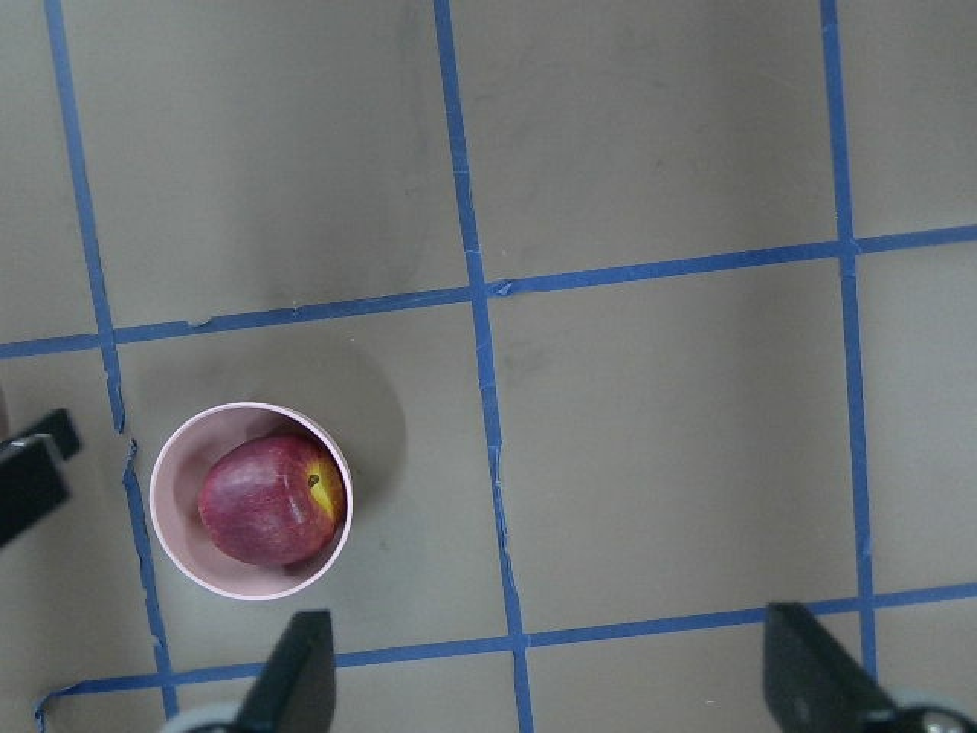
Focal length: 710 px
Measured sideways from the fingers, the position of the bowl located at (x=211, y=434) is 190 millimeters left.
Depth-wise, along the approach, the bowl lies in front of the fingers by 281 millimeters.
